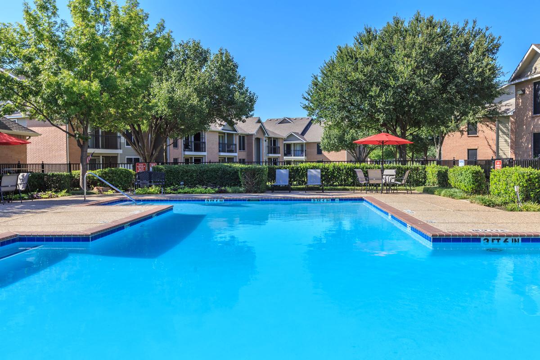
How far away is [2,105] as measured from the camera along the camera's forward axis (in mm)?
14914

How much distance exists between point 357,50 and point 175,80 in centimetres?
1046

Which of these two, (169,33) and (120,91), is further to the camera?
(169,33)

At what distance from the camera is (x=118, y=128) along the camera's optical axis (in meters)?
18.4

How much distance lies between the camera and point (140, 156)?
989 inches

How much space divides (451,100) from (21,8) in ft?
63.8

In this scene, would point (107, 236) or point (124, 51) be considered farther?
point (124, 51)

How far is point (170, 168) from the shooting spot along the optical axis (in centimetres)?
1675

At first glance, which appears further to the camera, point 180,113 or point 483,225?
point 180,113

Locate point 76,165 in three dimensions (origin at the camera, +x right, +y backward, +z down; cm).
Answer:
(-1054, -2116, -80)

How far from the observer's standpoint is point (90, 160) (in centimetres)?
2950

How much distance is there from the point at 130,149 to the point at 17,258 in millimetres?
26828

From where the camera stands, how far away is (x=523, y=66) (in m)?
21.4

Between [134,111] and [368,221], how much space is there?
11.6 meters

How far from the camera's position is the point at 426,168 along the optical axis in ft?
56.3

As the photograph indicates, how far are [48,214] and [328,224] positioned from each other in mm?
6739

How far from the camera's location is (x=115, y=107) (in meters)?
15.3

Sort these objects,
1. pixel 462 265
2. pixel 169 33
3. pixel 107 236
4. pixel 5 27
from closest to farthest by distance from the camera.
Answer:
pixel 462 265 < pixel 107 236 < pixel 5 27 < pixel 169 33

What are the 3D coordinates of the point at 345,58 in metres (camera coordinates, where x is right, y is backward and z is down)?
(4.11, -21.22, -6.62)

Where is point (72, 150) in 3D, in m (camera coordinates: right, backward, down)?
(-13.21, -25.97, -2.00)

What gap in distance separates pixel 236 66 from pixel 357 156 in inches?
970

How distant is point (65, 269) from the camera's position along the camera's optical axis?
5.84 metres

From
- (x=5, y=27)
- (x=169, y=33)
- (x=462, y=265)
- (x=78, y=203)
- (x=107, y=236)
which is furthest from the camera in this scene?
(x=169, y=33)
